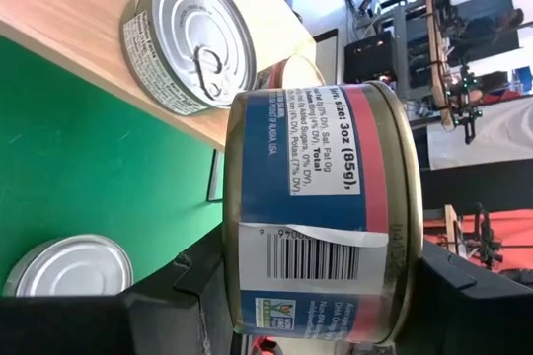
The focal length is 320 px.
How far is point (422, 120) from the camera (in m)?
3.44
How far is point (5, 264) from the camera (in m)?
0.24
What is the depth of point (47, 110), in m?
0.28
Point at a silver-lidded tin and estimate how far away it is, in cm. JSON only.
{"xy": [187, 39], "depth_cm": 18.6}
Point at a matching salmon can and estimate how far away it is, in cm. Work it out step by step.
Location: (323, 202)
Edges: (224, 213), (421, 213)
Apparent size = 421 - 224 = 197 px
True size: about 4.8 cm
Distance = focal length * true size / apparent size = 320 * 4.8 / 197 = 7.8 cm
